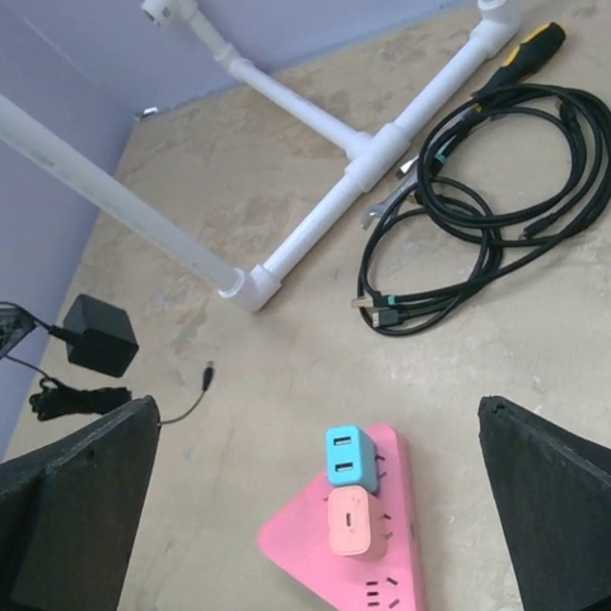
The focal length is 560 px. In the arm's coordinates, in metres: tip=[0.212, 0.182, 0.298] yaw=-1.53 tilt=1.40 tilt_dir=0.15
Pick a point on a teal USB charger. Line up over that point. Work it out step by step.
Teal USB charger: at (350, 448)
Where the gripper would land: (558, 549)
Offset right in the image ≈ -0.104 m
Offset up in the image ≈ 0.062 m
Image right, in the arm's axes = (cos(yaw), sin(yaw)) = (cos(-1.53), sin(-1.53)) = (0.041, -0.999)
Image up, in the arm's axes = (-sin(yaw), cos(yaw)) = (0.999, 0.041)
Move = offset right × image right + offset up × image up = -0.104 × (0.041, -0.999) + 0.062 × (0.999, 0.041) = (0.058, 0.106) m
Goal = tip + move = (0.212, 0.182) + (0.058, 0.106) = (0.270, 0.288) m
Distance to move = √(0.058² + 0.106²) = 0.121 m
Already lined up (within 0.02 m)? 0.121 ≥ 0.02, so no
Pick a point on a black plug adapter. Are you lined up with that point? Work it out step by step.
Black plug adapter: at (96, 334)
Where the gripper would land: (558, 549)
Offset right in the image ≈ -0.182 m
Offset up in the image ≈ 0.102 m
Image right, in the arm's axes = (cos(yaw), sin(yaw)) = (cos(-1.53), sin(-1.53)) = (0.041, -0.999)
Image up, in the arm's axes = (-sin(yaw), cos(yaw)) = (0.999, 0.041)
Move = offset right × image right + offset up × image up = -0.182 × (0.041, -0.999) + 0.102 × (0.999, 0.041) = (0.094, 0.186) m
Goal = tip + move = (0.212, 0.182) + (0.094, 0.186) = (0.306, 0.368) m
Distance to move = √(0.094² + 0.186²) = 0.208 m
Lined up (within 0.02 m)? 0.208 ≥ 0.02, so no
